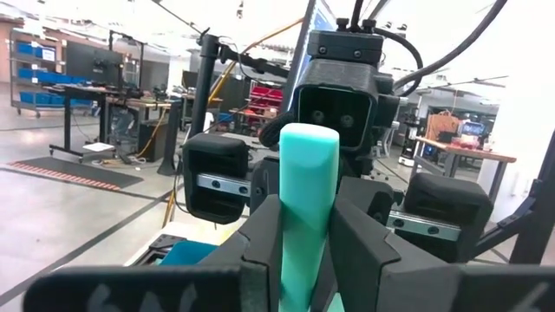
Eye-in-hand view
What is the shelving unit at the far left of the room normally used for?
Storing things
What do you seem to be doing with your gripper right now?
Gripping a teal object
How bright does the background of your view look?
It looks very bright, with the ceiling and parts of the walls washed out to white.
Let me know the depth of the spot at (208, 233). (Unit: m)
Around 0.68 m.
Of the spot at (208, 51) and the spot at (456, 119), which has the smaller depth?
Closer: the spot at (208, 51)
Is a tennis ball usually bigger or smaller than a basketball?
A tennis ball is smaller than a basketball.
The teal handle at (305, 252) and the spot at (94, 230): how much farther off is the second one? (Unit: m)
It's 2.04 m farther away.
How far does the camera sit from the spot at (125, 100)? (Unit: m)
The camera is 3.76 m from the spot at (125, 100).
